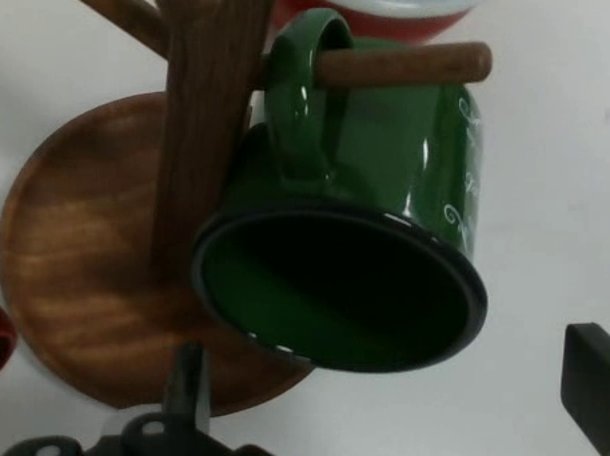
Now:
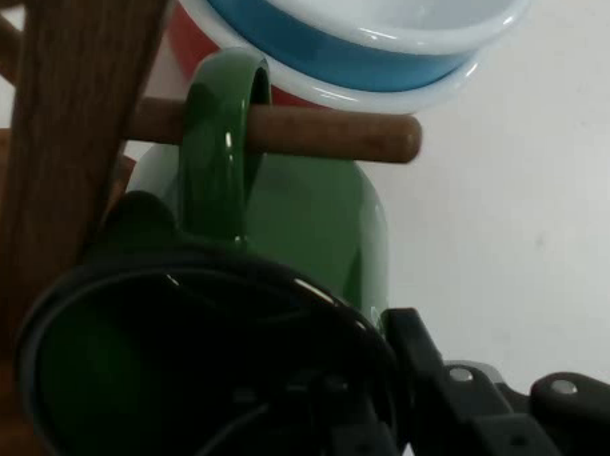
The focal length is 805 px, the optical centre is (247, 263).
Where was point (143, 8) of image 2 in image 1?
out of view
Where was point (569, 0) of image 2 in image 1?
out of view
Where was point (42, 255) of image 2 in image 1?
[193, 192]
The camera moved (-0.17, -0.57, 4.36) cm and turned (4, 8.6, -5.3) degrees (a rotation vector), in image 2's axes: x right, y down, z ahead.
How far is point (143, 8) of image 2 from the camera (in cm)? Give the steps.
Match in image 1: out of view, so can't triangulate
Depth ~ 12.1 cm
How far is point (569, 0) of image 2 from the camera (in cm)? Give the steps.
Match in image 1: out of view, so can't triangulate
Depth ~ 43.8 cm
